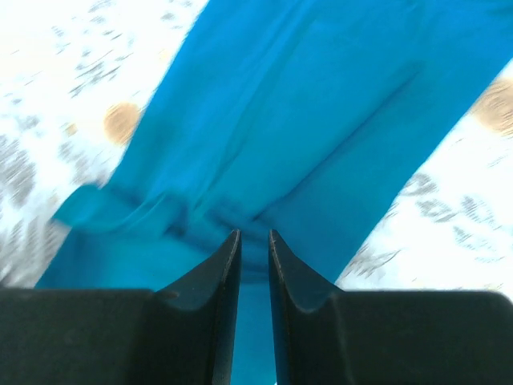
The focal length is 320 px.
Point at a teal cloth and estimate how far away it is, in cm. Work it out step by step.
Location: (294, 112)
Endpoints: (171, 67), (378, 219)
Size in pixels = sqrt((378 - 171)**2 + (219 - 67)**2) = 257 px
Physical size ~ 19.9 cm
Distance = focal length * physical size / size in pixels = 320 * 19.9 / 257 = 24.8 cm
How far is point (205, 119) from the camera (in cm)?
24.5
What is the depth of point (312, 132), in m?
0.223
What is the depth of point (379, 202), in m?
0.216
